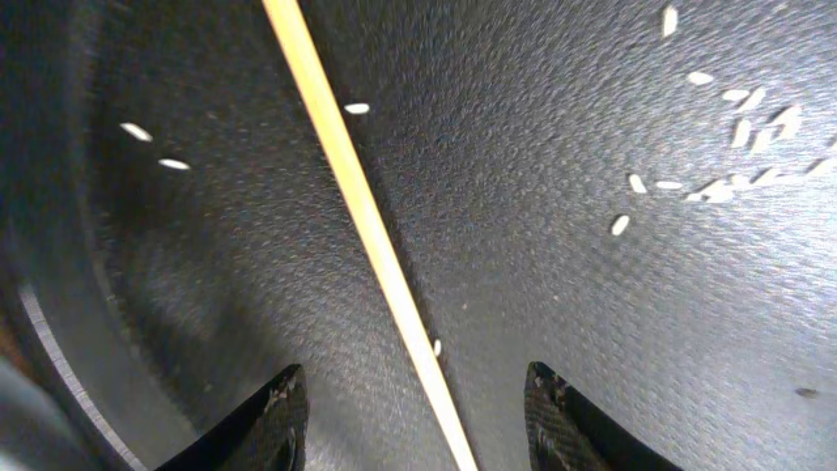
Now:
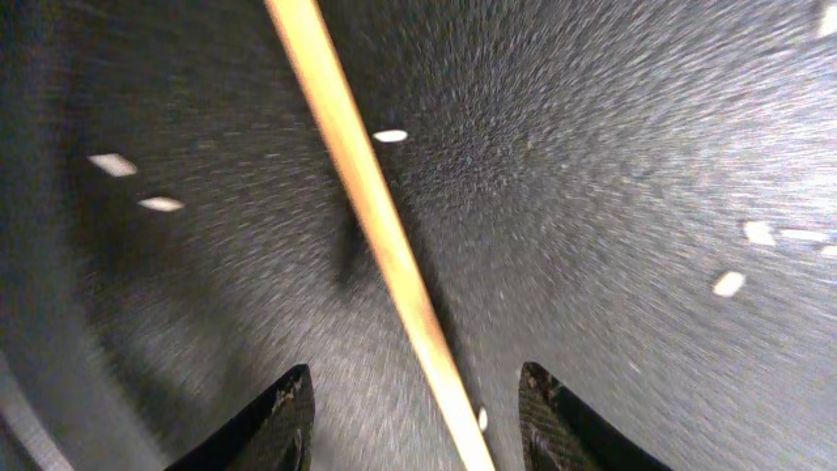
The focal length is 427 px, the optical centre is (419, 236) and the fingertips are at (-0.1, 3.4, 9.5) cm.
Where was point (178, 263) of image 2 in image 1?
[185, 215]
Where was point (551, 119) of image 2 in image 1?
[478, 95]
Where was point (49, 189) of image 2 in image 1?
[80, 152]
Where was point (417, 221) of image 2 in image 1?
[379, 176]
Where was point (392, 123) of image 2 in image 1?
[359, 98]
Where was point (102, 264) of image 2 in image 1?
[121, 217]
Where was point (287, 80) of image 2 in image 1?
[278, 65]
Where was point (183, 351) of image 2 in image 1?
[187, 292]
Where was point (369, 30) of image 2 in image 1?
[339, 26]
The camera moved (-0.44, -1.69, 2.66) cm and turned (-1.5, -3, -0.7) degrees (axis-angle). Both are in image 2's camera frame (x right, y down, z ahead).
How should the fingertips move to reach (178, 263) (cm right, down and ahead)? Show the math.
Same point in image 1: (185, 215)
Lens distortion: small
Corrected for the turn = (185, 215) rotated by (1.5, 3, 0.7) degrees = (213, 202)
Parallax in y = 202 - 263 = -61 px
Pixels from centre = 202 - 236 = -34 px
Depth = (focal length * move down - pixels from centre * move ahead) / parallax = (427 * (-1.69) - (-34) * 2.66) / (-61) = (-721.63 - (-90.44)) / (-61) = -631.19 / (-61) = 10.3 cm
Right of the camera = (x - centre x) * depth / focal length = (178 - 419) * 10.3 / 427 = -5.8 cm
Down from the camera = (y - centre y) * depth / focal length = (263 - 236) * 10.3 / 427 = 0.7 cm
Offset = (right, down, depth) - fingertips = (-5.8, 0.7, 10.3) - (-0.1, 3.4, 9.5) = (-5.7, -2.7, 0.8) cm
Would the fingertips close on that exact spot? no
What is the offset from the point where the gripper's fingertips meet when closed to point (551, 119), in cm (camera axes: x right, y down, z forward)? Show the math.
Same point in image 1: (478, 95)
Lens distortion: small
Corrected for the turn = (478, 95) rotated by (1.5, 3, 0.7) degrees = (503, 82)
Parallax in x = 503 - 551 = -48 px
Pixels from centre = 503 - 419 = 84 px
Depth = (focal length * move right - pixels from centre * move ahead) / parallax = (427 * (-0.44) - 84 * 2.66) / (-48) = (-187.88 - 223.44) / (-48) = -411.32 / (-48) = 8.6 cm
Right of the camera = (x - centre x) * depth / focal length = (551 - 419) * 8.6 / 427 = 2.7 cm
Down from the camera = (y - centre y) * depth / focal length = (119 - 236) * 8.6 / 427 = -2.4 cm
Offset = (right, down, depth) - fingertips = (2.7, -2.4, 8.6) - (-0.1, 3.4, 9.5) = (2.8, -5.8, -0.9) cm
Would the fingertips close on that exact spot? no
